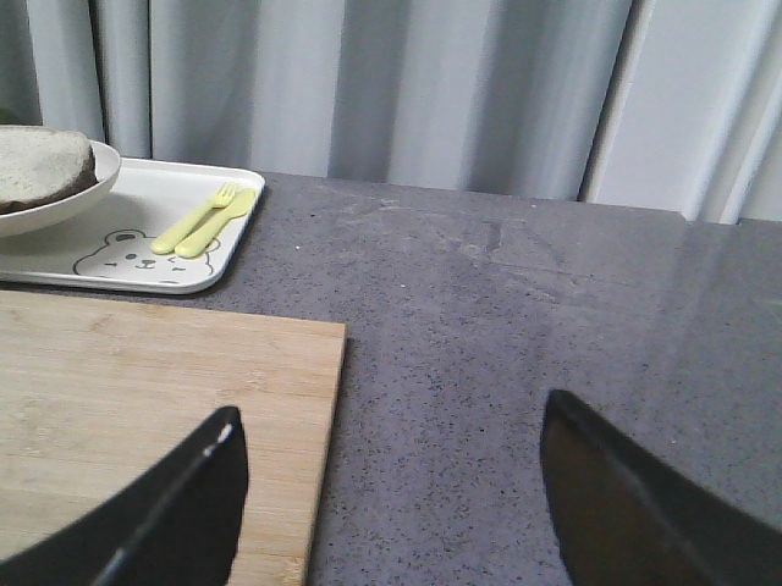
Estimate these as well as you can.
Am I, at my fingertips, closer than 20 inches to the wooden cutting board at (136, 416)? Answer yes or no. Yes.
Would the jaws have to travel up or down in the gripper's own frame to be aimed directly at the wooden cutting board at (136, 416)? Down.
